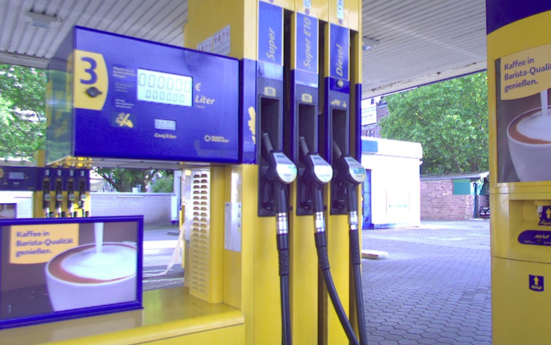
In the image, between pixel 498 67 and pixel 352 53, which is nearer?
pixel 352 53

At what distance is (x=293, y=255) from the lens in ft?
38.7

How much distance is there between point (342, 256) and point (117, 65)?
32.0ft

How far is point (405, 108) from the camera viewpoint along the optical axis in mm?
37912

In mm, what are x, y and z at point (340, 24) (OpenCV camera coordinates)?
(238, -514, 1656)

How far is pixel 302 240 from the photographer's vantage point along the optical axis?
10686 mm

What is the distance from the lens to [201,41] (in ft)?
4.61

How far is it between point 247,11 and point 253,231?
19441 millimetres

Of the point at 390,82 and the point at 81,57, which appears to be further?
the point at 390,82

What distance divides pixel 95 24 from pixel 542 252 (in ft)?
46.9

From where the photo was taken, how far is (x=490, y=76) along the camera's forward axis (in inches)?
146

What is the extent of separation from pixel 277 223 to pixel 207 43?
1909 cm

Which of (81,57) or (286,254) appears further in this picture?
(286,254)

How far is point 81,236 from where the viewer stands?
27.1ft

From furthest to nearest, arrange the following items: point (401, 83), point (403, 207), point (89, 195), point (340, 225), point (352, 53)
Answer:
1. point (403, 207)
2. point (401, 83)
3. point (340, 225)
4. point (89, 195)
5. point (352, 53)

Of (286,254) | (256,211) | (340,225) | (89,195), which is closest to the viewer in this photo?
(89,195)

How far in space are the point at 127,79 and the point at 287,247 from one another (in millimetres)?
13133

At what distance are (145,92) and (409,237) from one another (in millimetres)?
18155

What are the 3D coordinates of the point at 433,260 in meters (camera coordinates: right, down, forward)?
(3.71, 1.98, 10.46)

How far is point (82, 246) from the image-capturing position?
8.21 metres

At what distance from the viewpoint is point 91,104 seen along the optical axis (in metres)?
1.43

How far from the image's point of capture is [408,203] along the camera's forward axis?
24.3 metres

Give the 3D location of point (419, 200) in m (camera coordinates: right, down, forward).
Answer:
(8.03, 1.50, 24.87)
